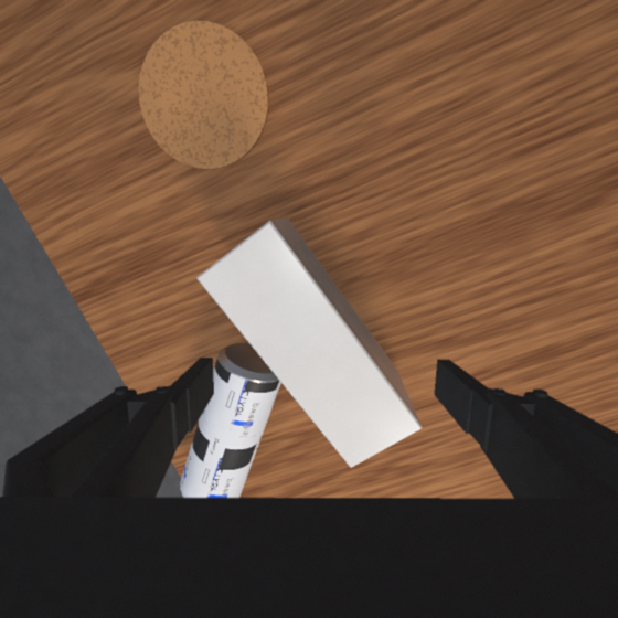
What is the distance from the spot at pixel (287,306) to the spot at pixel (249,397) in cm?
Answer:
9 cm
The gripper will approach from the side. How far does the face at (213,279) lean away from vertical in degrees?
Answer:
90°
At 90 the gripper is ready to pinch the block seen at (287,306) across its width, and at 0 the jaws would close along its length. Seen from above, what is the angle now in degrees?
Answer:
53°
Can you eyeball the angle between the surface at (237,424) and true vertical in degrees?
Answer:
77°
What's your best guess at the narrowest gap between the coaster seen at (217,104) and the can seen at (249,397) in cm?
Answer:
13 cm
